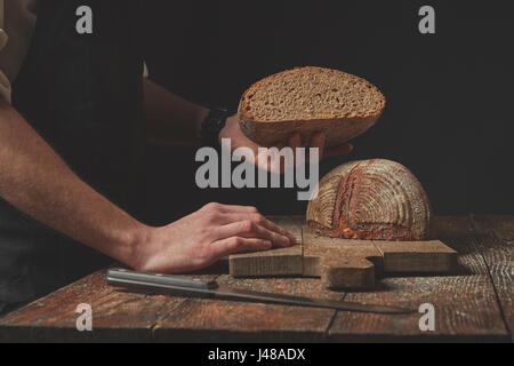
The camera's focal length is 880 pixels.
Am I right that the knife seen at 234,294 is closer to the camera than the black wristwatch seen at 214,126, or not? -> Yes.
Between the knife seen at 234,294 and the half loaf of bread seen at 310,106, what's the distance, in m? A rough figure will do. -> Approx. 0.34 metres.
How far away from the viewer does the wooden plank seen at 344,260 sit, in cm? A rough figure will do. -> Approx. 87 centimetres.
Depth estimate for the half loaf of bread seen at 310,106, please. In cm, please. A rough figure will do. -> Approx. 107 centimetres.
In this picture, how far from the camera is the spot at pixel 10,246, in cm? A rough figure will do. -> Approx. 98 centimetres.
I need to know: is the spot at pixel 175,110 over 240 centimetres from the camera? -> No.
